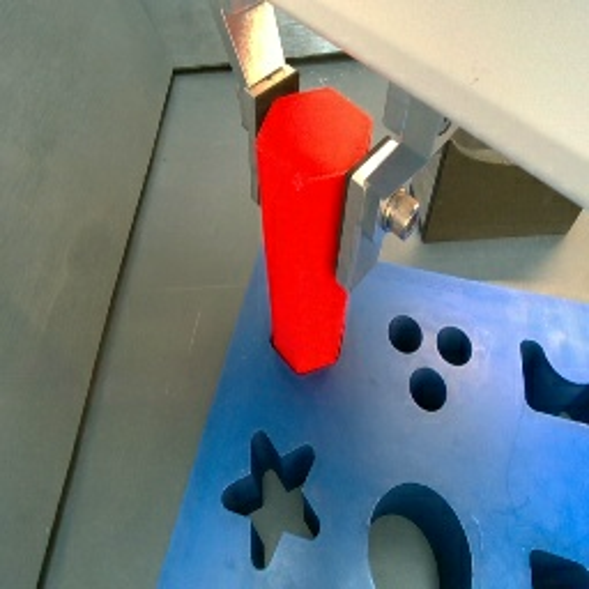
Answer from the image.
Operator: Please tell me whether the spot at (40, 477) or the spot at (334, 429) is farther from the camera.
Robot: I think the spot at (40, 477).
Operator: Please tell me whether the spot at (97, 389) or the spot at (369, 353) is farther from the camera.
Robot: I think the spot at (97, 389).
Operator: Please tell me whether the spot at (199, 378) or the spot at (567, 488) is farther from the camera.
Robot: I think the spot at (199, 378).
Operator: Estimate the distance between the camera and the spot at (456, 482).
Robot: 16.3cm or so.
